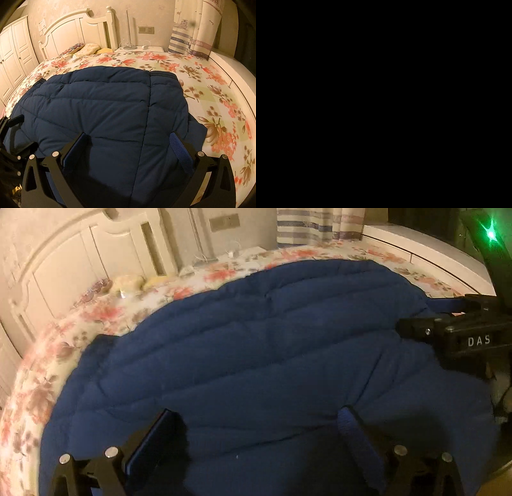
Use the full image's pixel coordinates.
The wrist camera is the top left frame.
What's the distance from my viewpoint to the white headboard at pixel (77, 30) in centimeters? Roughly 88.8 centimeters.
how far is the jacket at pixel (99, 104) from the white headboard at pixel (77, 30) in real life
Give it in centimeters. It's about 140.0 centimeters.
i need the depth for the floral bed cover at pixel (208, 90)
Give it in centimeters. It's roughly 21.0 centimeters from the lens.
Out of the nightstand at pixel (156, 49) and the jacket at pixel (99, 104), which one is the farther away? The more distant is the nightstand.
